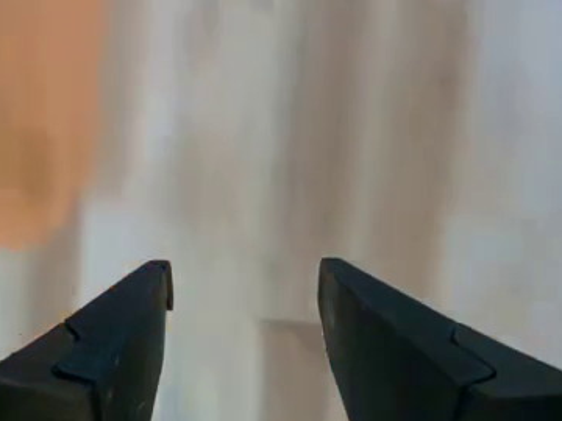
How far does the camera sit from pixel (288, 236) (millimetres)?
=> Roughly 245 mm.
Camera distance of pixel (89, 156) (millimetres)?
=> Depth: 228 mm.
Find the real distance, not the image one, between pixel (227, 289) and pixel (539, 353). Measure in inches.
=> About 6.1 in apart.
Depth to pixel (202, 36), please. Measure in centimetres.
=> Roughly 22.4 cm.
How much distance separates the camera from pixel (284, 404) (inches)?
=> Around 10.3 in.
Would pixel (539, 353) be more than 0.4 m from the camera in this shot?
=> No
